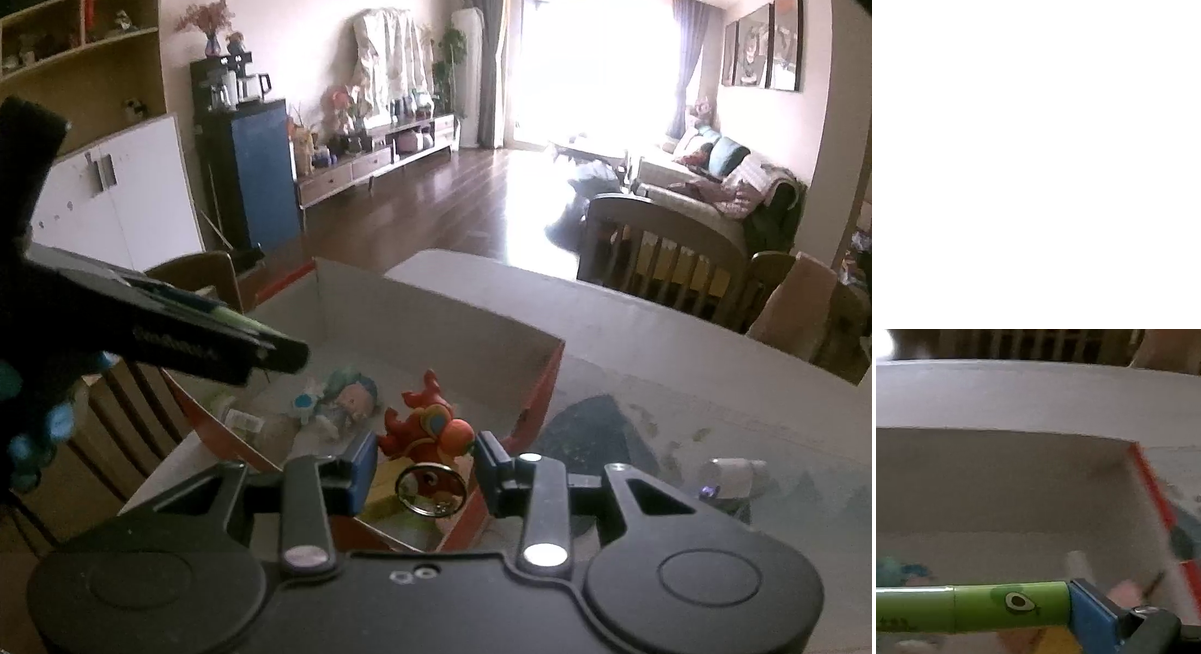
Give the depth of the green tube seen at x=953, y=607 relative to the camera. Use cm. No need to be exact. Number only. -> 14
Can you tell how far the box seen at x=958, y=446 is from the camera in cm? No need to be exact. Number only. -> 31
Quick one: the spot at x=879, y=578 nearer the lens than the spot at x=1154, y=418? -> yep
